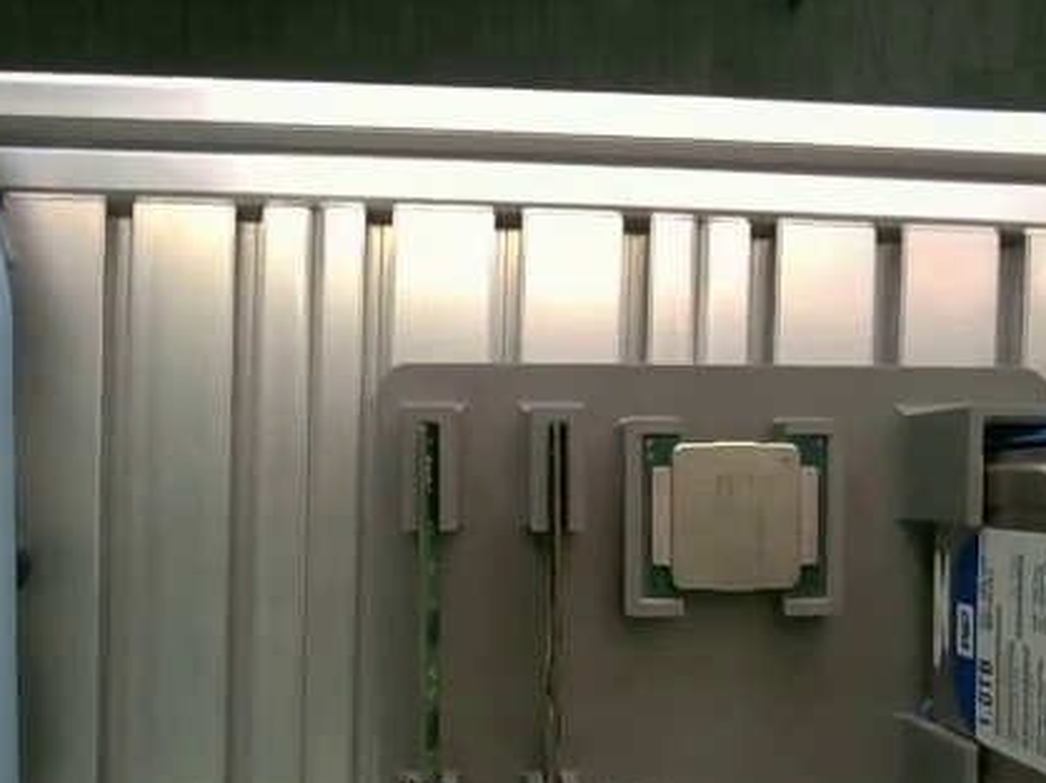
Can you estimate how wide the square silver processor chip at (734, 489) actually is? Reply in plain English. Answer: The true width of the square silver processor chip at (734, 489) is 3.8 cm.
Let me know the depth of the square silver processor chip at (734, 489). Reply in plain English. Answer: In this image, the depth of the square silver processor chip at (734, 489) is roughly 28.6 cm.
